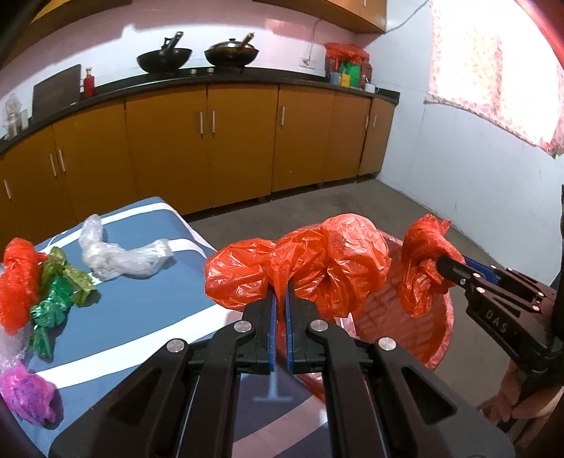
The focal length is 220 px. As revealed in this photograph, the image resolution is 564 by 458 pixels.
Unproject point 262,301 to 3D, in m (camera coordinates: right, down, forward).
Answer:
(-0.009, 0.032, 0.093)

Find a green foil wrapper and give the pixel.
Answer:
(53, 303)

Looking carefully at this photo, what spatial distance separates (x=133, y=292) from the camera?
0.20 metres

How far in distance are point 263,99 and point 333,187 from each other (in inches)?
34.55

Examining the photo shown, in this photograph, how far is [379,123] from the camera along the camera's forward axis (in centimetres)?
143.8

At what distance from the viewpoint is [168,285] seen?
0.717 feet

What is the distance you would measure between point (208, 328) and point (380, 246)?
0.17 meters

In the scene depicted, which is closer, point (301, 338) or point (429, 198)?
point (301, 338)

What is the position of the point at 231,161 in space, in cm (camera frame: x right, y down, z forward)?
(-25.6, -34.4, 104.3)

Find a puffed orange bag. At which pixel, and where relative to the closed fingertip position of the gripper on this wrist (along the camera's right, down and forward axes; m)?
(303, 268), offset (0.012, -0.014, -0.017)

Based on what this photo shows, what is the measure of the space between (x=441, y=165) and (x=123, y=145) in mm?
1978

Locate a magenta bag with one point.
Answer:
(26,398)

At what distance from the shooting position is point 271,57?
1260 millimetres

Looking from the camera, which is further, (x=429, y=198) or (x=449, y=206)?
(x=429, y=198)

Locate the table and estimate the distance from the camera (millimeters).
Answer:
[148, 310], 189 millimeters

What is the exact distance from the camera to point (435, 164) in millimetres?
1317

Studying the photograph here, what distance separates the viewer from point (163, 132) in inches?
30.55

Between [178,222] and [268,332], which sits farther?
[178,222]

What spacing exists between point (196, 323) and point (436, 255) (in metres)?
0.24

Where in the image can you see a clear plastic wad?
[120, 255]

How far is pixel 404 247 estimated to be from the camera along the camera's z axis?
0.20 metres

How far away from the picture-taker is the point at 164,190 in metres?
0.92
